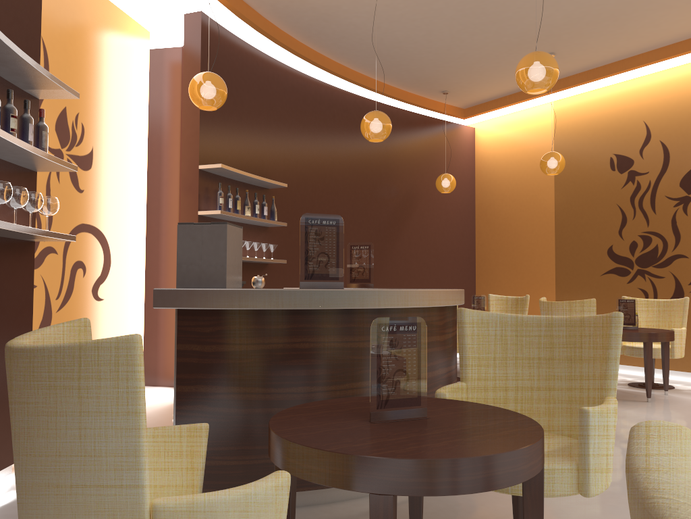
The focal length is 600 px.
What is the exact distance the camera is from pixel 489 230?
9.78 meters

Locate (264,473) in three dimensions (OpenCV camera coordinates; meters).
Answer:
(-0.40, 1.06, 2.96)

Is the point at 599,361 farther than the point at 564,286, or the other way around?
the point at 564,286

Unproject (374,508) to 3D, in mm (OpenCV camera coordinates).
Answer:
(73, 636, 1530)

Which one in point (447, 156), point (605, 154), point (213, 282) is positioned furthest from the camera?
point (447, 156)

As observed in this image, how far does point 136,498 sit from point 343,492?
6.87 feet

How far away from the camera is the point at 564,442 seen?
2.52m

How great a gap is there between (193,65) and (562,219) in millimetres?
5596

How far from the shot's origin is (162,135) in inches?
265

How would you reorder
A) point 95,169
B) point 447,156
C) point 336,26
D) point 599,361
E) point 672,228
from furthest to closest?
point 447,156 > point 672,228 > point 336,26 > point 95,169 > point 599,361

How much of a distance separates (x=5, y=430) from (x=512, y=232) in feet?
25.3

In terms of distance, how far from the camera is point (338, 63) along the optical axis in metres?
7.74

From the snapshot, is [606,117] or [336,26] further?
[606,117]

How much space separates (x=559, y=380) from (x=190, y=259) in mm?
1881

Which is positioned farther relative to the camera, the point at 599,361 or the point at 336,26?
the point at 336,26

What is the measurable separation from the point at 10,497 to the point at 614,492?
3.24 meters

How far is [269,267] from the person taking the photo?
22.7 ft

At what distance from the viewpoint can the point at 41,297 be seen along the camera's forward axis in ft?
15.6

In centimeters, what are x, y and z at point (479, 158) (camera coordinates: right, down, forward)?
(224, -169, 1000)

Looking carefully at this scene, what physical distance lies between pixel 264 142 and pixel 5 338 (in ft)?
13.4

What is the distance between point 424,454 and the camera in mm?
1558

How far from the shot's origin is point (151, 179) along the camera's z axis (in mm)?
6739

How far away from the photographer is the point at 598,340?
8.35ft
